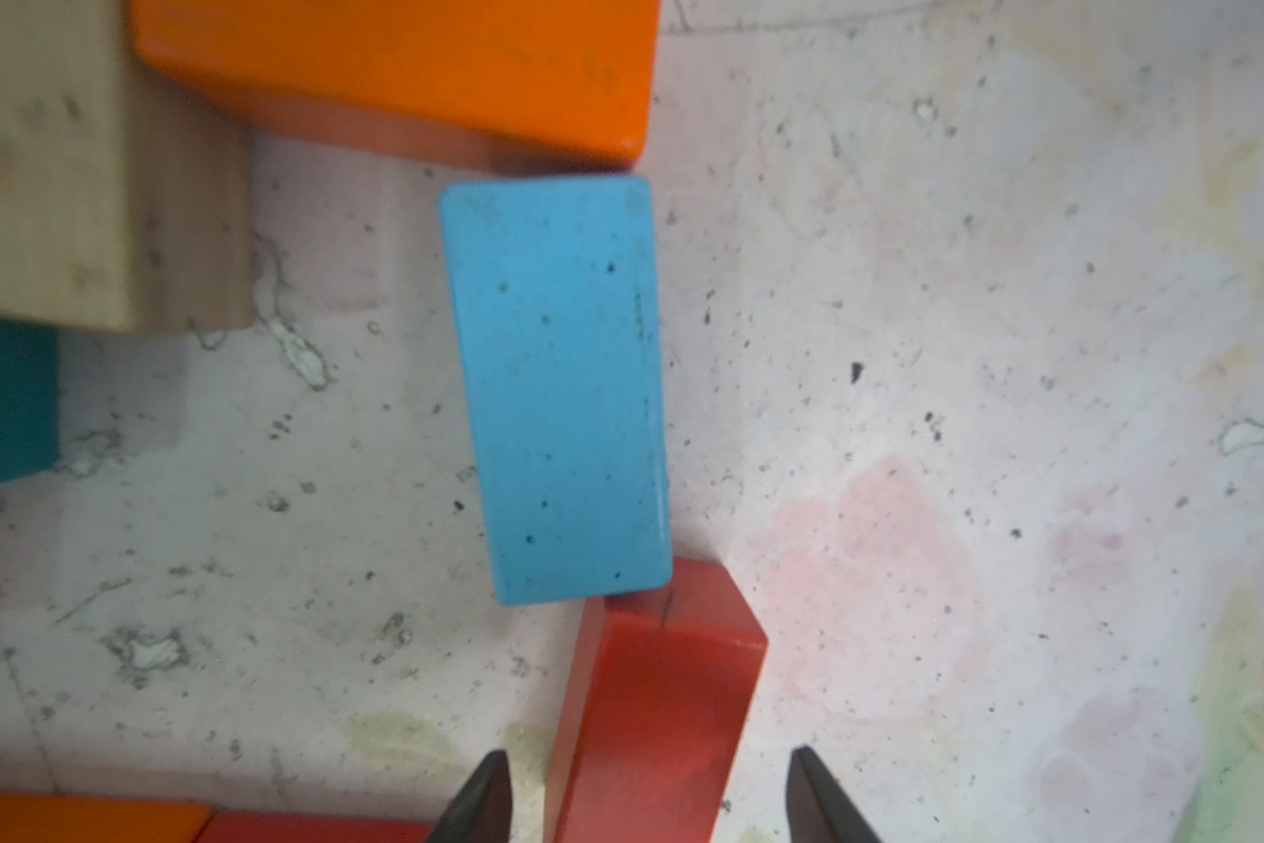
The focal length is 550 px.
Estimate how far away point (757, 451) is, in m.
0.117
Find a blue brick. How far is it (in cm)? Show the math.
Position in the image: (550, 245)
Edge pixels: (467, 397), (660, 376)
Apparent size = √((660 - 467)² + (397 - 376)²) = 194 px
Physical size ≈ 2.8 cm
Depth = focal length × physical size / apparent size = 550 × 2.8 / 194 = 7.9 cm
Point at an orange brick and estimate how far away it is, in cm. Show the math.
Position in the image: (501, 86)
Edge pixels: (191, 87), (650, 87)
Apparent size = 650 - 191 = 459 px
Physical size ≈ 5.8 cm
Depth = focal length × physical size / apparent size = 550 × 5.8 / 459 = 6.9 cm
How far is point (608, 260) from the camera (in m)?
0.075
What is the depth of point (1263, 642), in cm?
15.3
